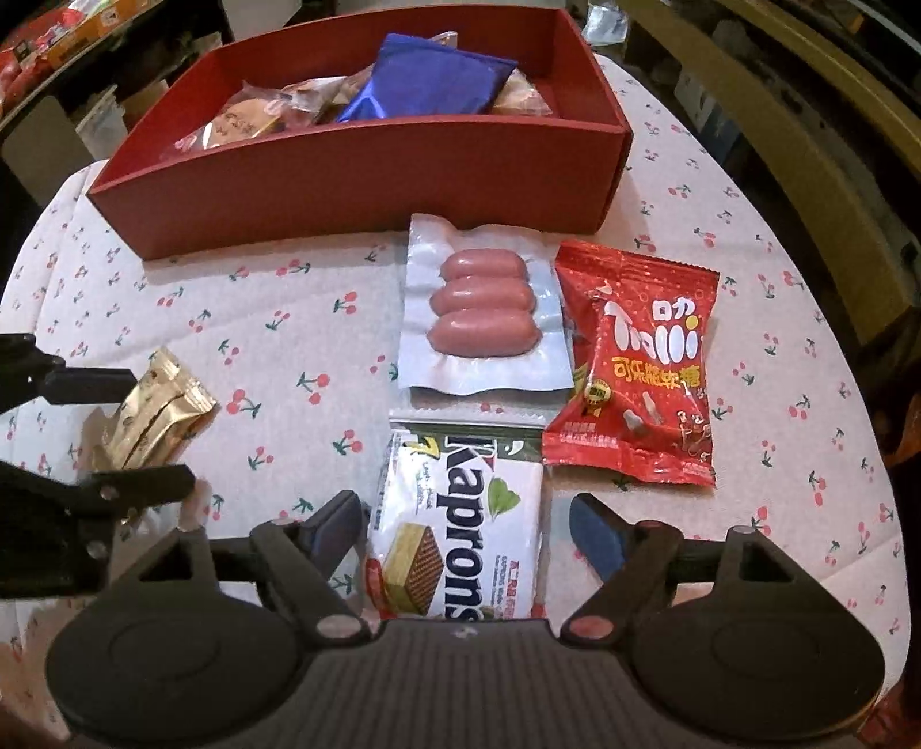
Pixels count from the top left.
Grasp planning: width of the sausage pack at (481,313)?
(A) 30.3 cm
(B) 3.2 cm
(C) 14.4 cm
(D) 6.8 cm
D

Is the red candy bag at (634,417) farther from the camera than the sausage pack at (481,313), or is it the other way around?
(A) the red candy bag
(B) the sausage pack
B

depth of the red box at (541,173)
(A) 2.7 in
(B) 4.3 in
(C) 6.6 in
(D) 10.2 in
C

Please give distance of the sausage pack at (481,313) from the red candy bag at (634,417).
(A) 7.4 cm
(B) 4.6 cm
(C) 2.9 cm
A

